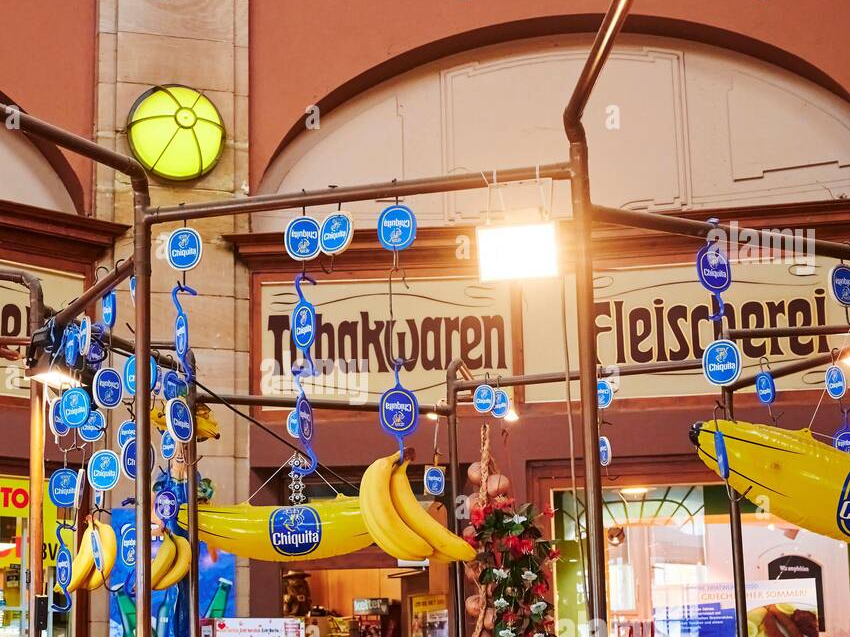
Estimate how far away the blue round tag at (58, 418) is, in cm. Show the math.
Opposite edges: (52, 401), (62, 437)
Actual span ≈ 19.4 cm
Apparent span = sqrt((62 - 52)^2 + (437 - 401)^2) = 37 px
Focal length ≈ 1170 px
Depth = focal length * actual span / apparent span = 1170 * 19.4 / 37 = 613.5 cm
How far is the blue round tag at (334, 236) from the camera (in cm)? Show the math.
Opposite edges: (336, 211), (336, 255)
Actual span ≈ 19.6 cm
Apparent span = 255 - 211 = 44 px
Depth = focal length * actual span / apparent span = 1170 * 19.6 / 44 = 521.2 cm
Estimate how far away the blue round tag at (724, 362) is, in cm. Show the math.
Opposite edges: (722, 338), (722, 386)
Actual span ≈ 24.7 cm
Apparent span = 386 - 338 = 48 px
Depth = focal length * actual span / apparent span = 1170 * 24.7 / 48 = 602.1 cm
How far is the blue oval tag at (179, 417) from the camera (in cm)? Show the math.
Opposite edges: (177, 398), (183, 443)
Actual span ≈ 21.9 cm
Apparent span = sqrt((183 - 177)^2 + (443 - 398)^2) = 45 px
Depth = focal length * actual span / apparent span = 1170 * 21.9 / 45 = 569.4 cm
